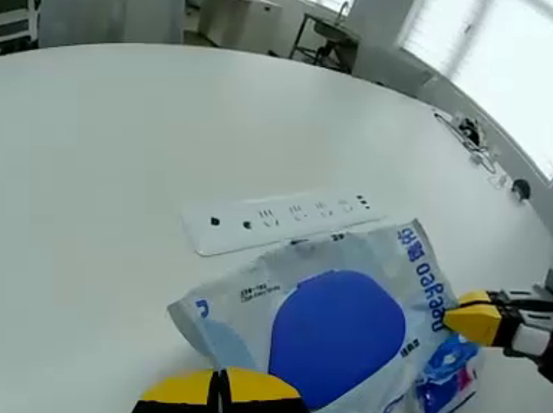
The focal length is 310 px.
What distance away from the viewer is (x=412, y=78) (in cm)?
155.0

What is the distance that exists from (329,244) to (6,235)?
0.270m

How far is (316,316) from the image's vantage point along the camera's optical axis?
16.9 centimetres

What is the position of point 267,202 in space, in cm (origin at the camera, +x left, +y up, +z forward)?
(1.0, 0.4, 34.5)

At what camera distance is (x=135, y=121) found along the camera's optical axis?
0.370 m

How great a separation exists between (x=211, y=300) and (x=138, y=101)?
0.388 meters

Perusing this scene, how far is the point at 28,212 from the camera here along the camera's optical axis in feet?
0.698

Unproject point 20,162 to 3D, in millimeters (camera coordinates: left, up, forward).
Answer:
(278, 58, 247)

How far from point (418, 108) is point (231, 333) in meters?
1.386

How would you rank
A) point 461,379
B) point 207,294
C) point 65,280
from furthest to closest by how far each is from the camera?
point 461,379
point 65,280
point 207,294

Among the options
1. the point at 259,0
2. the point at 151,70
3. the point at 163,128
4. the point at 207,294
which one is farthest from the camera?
the point at 259,0

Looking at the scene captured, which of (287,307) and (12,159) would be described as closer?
(287,307)

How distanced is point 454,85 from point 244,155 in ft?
7.933

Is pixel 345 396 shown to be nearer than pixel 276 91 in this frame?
Yes

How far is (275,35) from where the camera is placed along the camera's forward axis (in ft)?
9.820

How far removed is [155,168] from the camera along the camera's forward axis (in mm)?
317

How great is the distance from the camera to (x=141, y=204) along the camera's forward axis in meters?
0.274

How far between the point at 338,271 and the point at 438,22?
280.1cm

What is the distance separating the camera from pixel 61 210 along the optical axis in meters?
0.232

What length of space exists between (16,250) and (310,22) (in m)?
3.301

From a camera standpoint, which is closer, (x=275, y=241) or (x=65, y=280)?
(x=65, y=280)

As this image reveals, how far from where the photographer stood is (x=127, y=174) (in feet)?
0.966

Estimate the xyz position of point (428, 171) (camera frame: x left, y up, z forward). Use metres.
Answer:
(-0.370, 0.091, 0.664)
